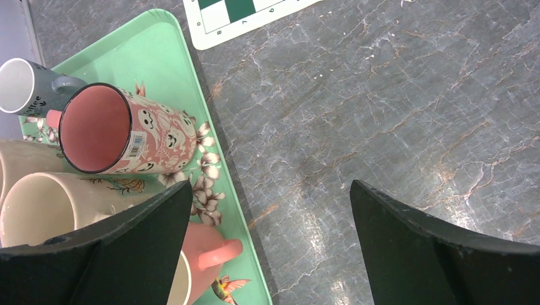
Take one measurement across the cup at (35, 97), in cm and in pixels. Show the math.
Real size ≈ 6.2 cm
Edge pixels: (29, 116), (45, 68)
Size in pixels = sqrt((45 - 29)^2 + (116 - 68)^2) = 51 px
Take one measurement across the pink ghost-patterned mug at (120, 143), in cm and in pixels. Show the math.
Real size ≈ 7.8 cm
Edge pixels: (120, 89), (120, 173)
Size in pixels = 173 - 89 = 84 px
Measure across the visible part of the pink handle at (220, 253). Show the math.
Real size ≈ 4.2 cm
Edge pixels: (199, 264), (241, 243)
Size in pixels = sqrt((241 - 199)^2 + (264 - 243)^2) = 47 px
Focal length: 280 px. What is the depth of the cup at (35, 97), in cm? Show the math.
Depth = focal length * real size / size in pixels = 280 * 6.2 / 51 = 34.0 cm
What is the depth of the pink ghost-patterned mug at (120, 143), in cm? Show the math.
Depth = focal length * real size / size in pixels = 280 * 7.8 / 84 = 26.0 cm
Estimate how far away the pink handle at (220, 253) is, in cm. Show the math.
Depth = focal length * real size / size in pixels = 280 * 4.2 / 47 = 25.0 cm
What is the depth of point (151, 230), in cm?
9.9
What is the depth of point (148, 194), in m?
0.321
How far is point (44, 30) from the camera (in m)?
0.451
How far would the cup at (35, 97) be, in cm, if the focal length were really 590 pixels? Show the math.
Depth = focal length * real size / size in pixels = 590 * 6.2 / 51 = 71.7 cm
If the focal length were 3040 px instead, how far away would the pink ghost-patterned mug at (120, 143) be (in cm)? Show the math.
Depth = focal length * real size / size in pixels = 3040 * 7.8 / 84 = 282.3 cm
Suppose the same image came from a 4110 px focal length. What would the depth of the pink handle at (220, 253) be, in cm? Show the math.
Depth = focal length * real size / size in pixels = 4110 * 4.2 / 47 = 367.3 cm
